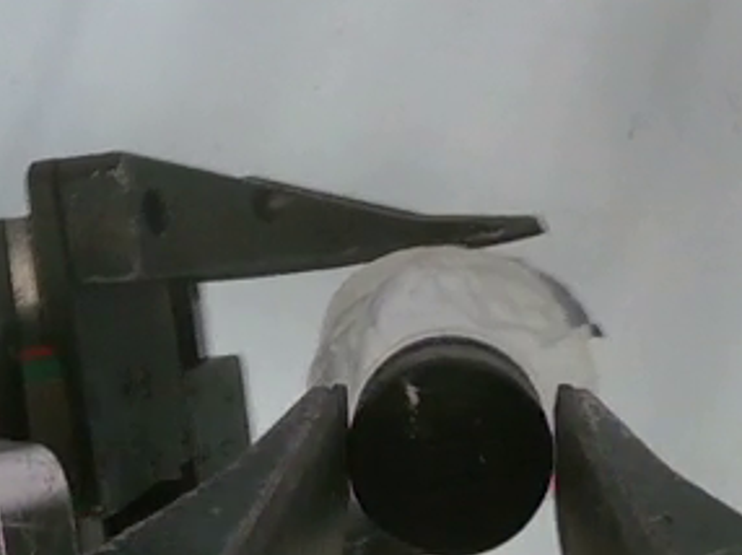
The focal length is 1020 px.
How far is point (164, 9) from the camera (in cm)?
51.9
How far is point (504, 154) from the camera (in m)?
0.421
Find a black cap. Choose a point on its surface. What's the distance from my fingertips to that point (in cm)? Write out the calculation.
Where the fingertips would meet: pixel (449, 415), depth ≈ 14.9 cm
Black cap: pixel (450, 436), depth ≈ 13.3 cm
Forward = object depth - fingertip depth = 13.3 - 14.9 = -1.6 cm
Right of the fingertips ≈ 0.0 cm
Down from the fingertips ≈ 0.1 cm
Straight-line distance = √(forward² + right² + down²) = √((-1.6)² + 0.0² + 0.1²) = 1.6 cm
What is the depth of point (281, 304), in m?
0.460
